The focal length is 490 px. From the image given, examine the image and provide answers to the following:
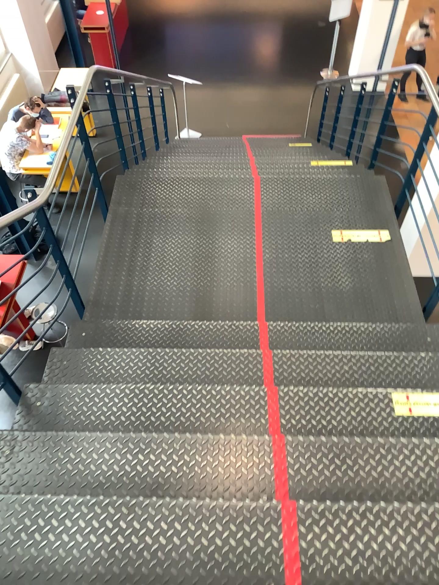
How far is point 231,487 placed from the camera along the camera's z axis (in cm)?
174

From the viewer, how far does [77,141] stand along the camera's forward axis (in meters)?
3.18

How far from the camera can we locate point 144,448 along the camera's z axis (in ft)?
6.19

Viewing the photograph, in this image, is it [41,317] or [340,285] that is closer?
[41,317]

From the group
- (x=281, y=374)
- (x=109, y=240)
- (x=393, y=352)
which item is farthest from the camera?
(x=109, y=240)

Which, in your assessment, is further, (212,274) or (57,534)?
(212,274)

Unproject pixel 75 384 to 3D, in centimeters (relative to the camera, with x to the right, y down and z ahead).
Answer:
(-68, 47, 232)

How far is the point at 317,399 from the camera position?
221 centimetres

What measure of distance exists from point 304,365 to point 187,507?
3.59ft

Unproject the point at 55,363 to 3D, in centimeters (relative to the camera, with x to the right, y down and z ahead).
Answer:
(-84, 40, 250)

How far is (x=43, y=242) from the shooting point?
2.55 m

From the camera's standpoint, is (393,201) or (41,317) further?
(393,201)

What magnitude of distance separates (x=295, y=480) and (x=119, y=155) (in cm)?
346

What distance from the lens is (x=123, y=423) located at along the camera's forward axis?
6.72 feet

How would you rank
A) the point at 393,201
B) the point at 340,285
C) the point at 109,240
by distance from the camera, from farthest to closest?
the point at 393,201, the point at 109,240, the point at 340,285

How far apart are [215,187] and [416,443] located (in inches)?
100

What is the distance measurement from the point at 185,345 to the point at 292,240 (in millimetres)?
1265

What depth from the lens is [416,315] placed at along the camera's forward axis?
3.02m

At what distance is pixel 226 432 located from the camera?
1979mm

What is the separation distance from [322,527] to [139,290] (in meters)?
2.00

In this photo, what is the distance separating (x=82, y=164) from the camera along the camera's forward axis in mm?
3285

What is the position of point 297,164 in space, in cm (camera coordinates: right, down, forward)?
(74, -114, 455)

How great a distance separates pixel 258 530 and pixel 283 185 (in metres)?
2.95
